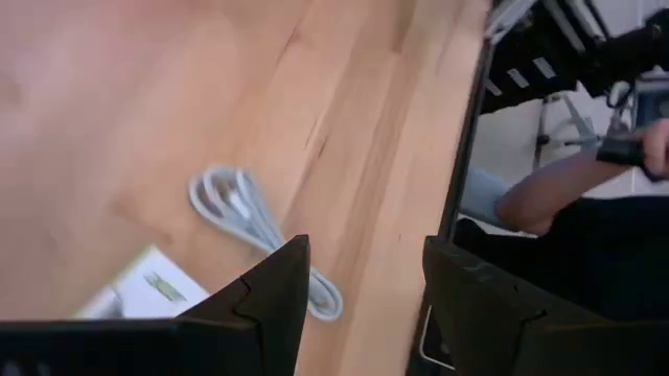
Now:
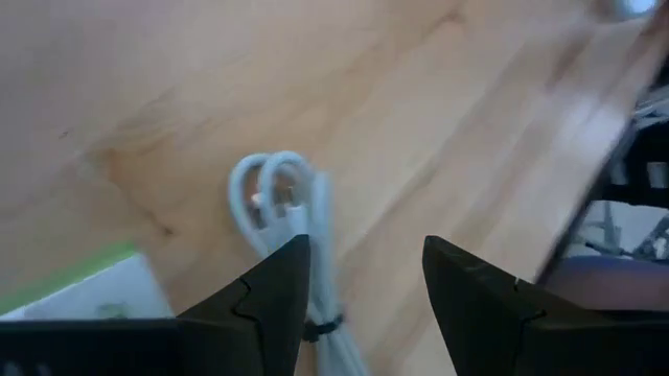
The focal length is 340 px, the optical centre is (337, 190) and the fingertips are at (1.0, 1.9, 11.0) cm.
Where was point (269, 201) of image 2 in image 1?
[218, 200]
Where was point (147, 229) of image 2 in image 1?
[155, 237]
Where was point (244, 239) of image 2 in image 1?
[214, 226]
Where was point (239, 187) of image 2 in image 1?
[196, 195]
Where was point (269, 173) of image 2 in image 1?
[209, 181]
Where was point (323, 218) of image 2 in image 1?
[250, 201]
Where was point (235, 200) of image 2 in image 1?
[199, 205]
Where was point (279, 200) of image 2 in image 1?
[223, 197]
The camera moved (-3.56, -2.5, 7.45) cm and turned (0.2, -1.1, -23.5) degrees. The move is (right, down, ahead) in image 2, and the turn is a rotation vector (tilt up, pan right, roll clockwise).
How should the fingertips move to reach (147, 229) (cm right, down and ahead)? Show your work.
In image 1: (155, 237)
Lens distortion: small
With the camera's turn undone = (155, 237) rotated by (-0.2, 1.1, 23.5) degrees = (159, 163)
Disparity in y = 163 - 229 = -66 px
Pixels from centre = 163 - 190 = -27 px
Depth = (focal length × move down - pixels from centre × move ahead) / disparity = (340 × (-2.5) - (-27) × 7.45) / (-66) = (-850 - (-201.15)) / (-66) = -648.85 / (-66) = 9.8 cm
Right of the camera = (x - centre x) × depth / focal length = (147 - 337) × 9.8 / 340 = -5.5 cm
Down from the camera = (y - centre y) × depth / focal length = (229 - 190) × 9.8 / 340 = 1.1 cm
Offset = (right, down, depth) - fingertips = (-5.5, 1.1, 9.8) - (1.0, 1.9, 11.0) = (-6.5, -0.8, -1.2) cm
Would closing now pinch that exact spot? no
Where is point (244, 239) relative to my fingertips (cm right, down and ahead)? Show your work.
In image 1: (214, 226)
Lens distortion: small
With the camera's turn undone = (214, 226) rotated by (-0.2, 1.1, 23.5) degrees = (217, 177)
Disparity in y = 177 - 239 = -62 px
Pixels from centre = 177 - 190 = -13 px
Depth = (focal length × move down - pixels from centre × move ahead) / disparity = (340 × (-2.5) - (-13) × 7.45) / (-62) = (-850 - (-96.85)) / (-62) = -753.15 / (-62) = 12.1 cm
Right of the camera = (x - centre x) × depth / focal length = (244 - 337) × 12.1 / 340 = -3.3 cm
Down from the camera = (y - centre y) × depth / focal length = (239 - 190) × 12.1 / 340 = 1.7 cm
Offset = (right, down, depth) - fingertips = (-3.3, 1.7, 12.1) - (1.0, 1.9, 11.0) = (-4.3, -0.2, 1.1) cm
Would closing now pinch that exact spot? maybe
